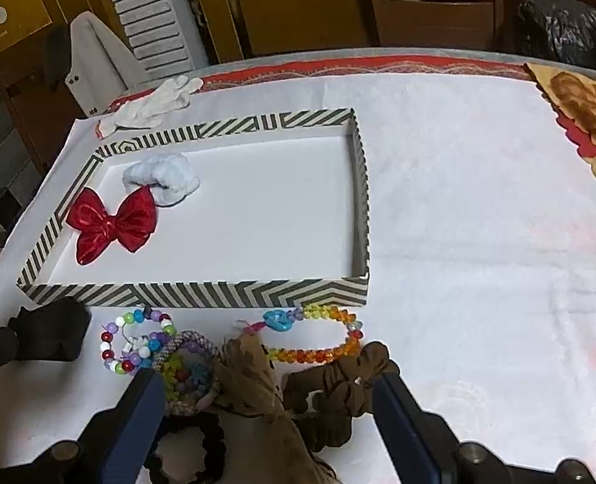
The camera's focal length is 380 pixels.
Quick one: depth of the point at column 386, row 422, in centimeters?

About 9.7 cm from the camera.

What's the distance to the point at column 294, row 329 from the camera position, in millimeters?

That's 265 mm.

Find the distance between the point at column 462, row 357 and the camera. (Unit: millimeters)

233 mm or so.

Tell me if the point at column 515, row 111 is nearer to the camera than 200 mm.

Nope

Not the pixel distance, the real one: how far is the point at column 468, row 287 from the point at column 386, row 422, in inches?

Around 7.9 in, point to point.

